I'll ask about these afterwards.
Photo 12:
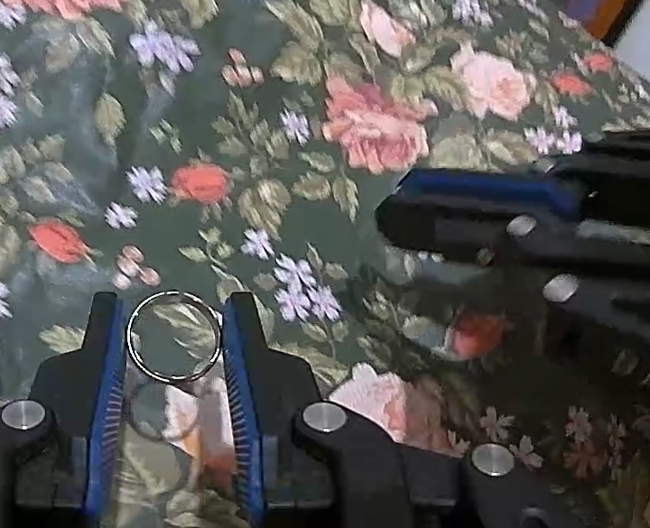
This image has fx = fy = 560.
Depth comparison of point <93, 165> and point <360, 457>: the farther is point <93, 165>.
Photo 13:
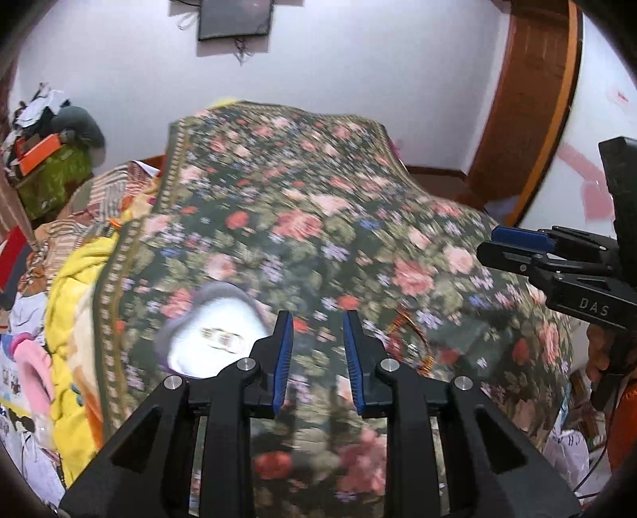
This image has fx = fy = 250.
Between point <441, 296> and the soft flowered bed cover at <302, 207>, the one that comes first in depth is point <441, 296>.
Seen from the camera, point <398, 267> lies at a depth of 296 millimeters.
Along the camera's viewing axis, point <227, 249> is 272 millimeters out.
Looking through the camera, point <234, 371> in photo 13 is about 72 millimeters away.
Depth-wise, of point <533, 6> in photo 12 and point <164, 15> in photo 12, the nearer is point <164, 15> in photo 12.
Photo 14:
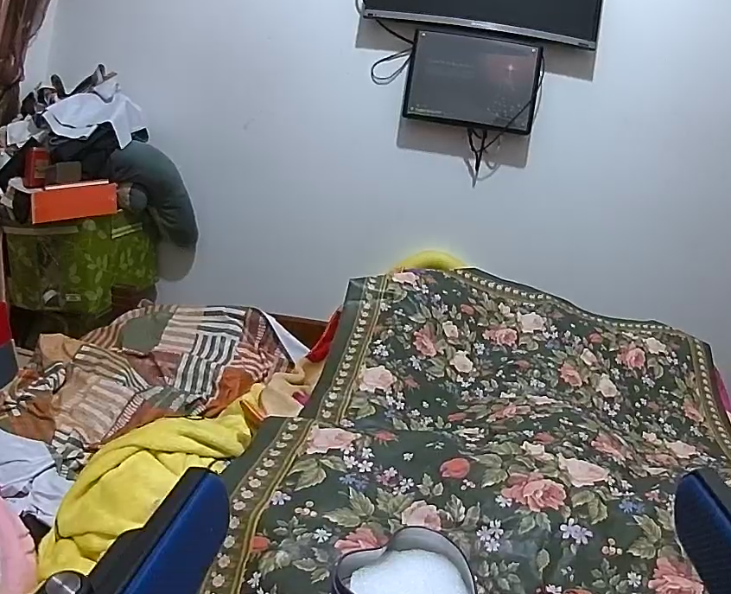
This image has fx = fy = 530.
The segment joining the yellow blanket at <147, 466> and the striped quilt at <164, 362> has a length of 594 millimeters.
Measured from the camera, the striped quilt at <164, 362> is 1078 millimeters away.
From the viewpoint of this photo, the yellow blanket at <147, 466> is 518 millimeters away.
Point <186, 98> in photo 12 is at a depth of 214 millimeters.
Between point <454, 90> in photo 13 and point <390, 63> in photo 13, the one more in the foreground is point <390, 63> in photo 13.
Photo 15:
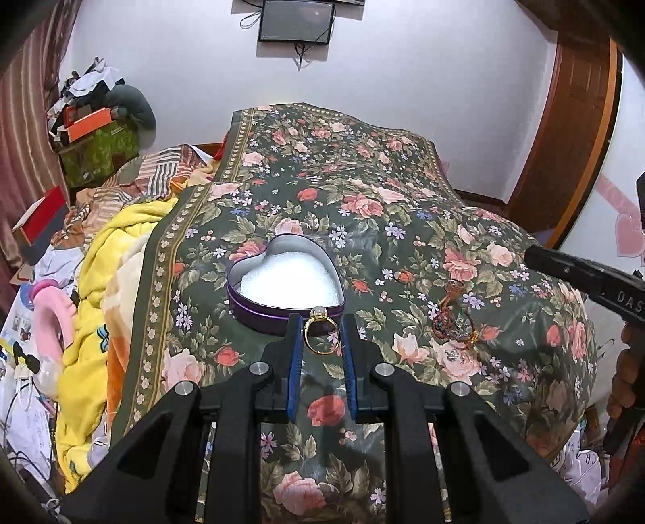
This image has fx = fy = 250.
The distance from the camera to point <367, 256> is 284 millimeters.
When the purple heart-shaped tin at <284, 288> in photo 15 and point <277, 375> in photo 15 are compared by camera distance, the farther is the purple heart-shaped tin at <284, 288> in photo 15.
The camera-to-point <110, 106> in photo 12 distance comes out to 197 millimeters.
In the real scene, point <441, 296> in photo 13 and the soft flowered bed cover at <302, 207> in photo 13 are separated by 211 millimeters, point to point.
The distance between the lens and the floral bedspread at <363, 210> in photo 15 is 320 millimeters.
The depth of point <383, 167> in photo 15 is 687 millimeters.
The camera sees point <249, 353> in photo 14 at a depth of 1153 millimeters.
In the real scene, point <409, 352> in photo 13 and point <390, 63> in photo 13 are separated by 1722 millimeters, point to point.
